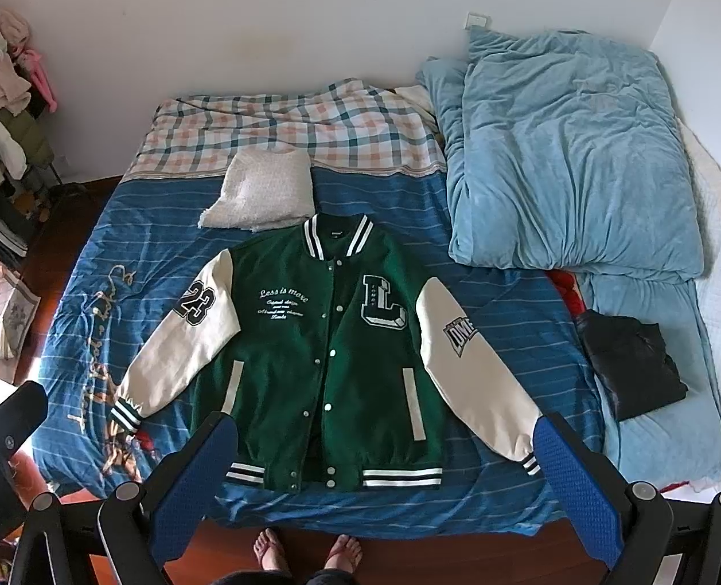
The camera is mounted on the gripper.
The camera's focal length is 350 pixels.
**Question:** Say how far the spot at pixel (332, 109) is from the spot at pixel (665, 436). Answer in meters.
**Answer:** 1.323 m

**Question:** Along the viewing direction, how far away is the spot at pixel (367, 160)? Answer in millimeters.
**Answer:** 974 mm

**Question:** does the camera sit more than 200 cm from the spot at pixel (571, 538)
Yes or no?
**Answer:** no

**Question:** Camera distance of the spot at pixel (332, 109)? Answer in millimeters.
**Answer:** 1074 mm

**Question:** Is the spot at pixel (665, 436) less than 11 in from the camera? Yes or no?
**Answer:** no

